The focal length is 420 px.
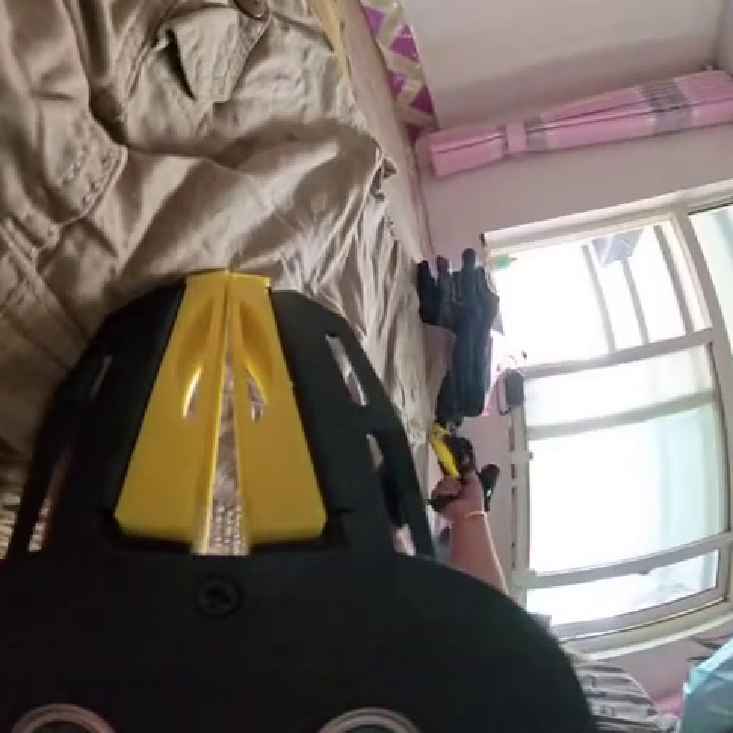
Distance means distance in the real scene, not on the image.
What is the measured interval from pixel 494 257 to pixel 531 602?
6.177ft

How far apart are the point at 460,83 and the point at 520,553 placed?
2.640 meters

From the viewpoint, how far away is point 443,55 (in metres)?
2.066

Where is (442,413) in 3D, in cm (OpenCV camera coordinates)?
(21.8, 13.6, 125.1)

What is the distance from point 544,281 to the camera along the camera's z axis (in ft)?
8.072

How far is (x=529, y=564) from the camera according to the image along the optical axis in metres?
2.127

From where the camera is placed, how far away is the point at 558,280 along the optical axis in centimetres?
244.2

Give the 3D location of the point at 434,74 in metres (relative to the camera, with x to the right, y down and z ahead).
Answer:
(0.518, -1.680, 2.192)

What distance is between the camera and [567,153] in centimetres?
238.7

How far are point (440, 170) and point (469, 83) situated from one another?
1.903 ft

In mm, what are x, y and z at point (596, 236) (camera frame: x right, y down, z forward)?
(1431, -684, 2388)

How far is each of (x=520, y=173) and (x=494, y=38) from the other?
2.675 feet

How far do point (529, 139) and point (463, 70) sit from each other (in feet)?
1.899

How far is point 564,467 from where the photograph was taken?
2.235 meters

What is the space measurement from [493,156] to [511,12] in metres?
0.864

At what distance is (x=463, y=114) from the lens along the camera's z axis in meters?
2.500

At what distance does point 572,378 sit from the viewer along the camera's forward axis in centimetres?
231.0

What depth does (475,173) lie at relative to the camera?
251.7 centimetres
